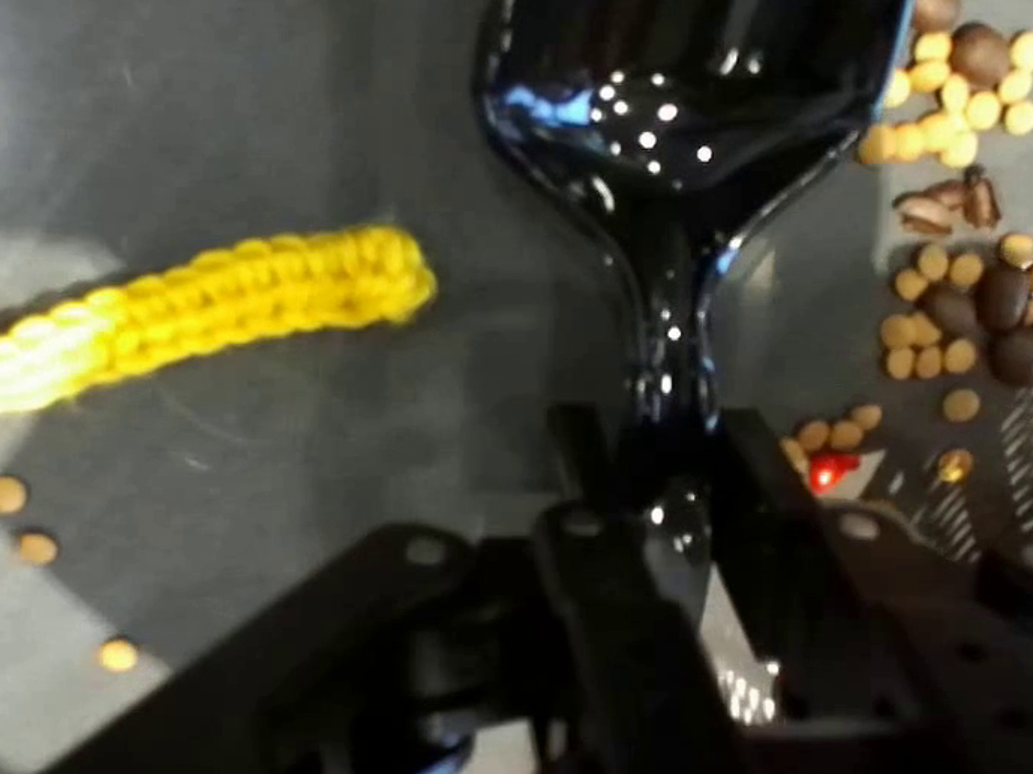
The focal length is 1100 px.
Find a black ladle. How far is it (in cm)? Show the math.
Position in the image: (687, 21)
Edges: (482, 30), (852, 149)
Apparent size = √((852 − 482)² + (149 − 30)²) = 389 px
True size ≈ 5.2 cm
Distance = focal length × true size / apparent size = 1100 × 5.2 / 389 = 14.7 cm
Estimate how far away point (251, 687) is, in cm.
9.8
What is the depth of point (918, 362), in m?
0.182
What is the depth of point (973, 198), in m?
0.175
